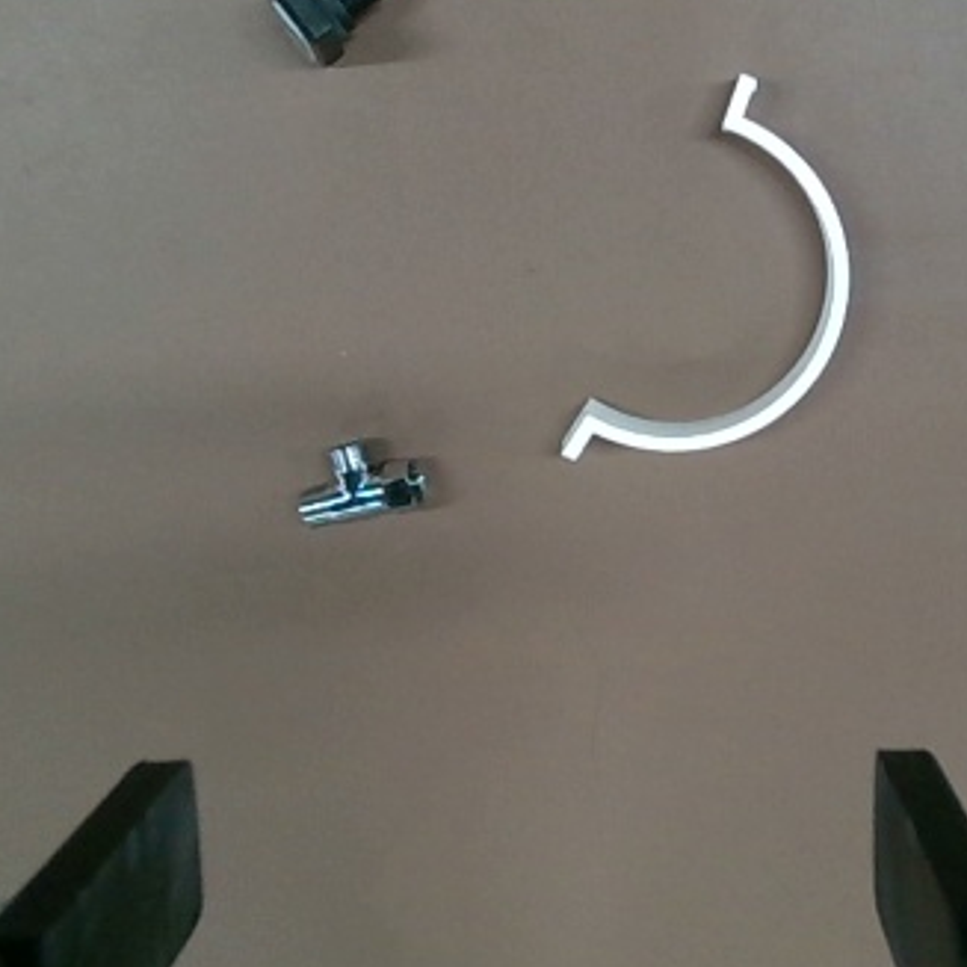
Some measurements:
How far must I translate sideways so my jaws align with the white curved strip? Answer in a sentence. It's 3 mm to the right.
How far to the side of the end effector does the small metal fitting at column 359, row 489 lie? Reply in plain English. For the small metal fitting at column 359, row 489: 113 mm to the left.
How far back from the lens is the small metal fitting at column 359, row 489? Answer in a sentence. Its depth is about 551 mm.
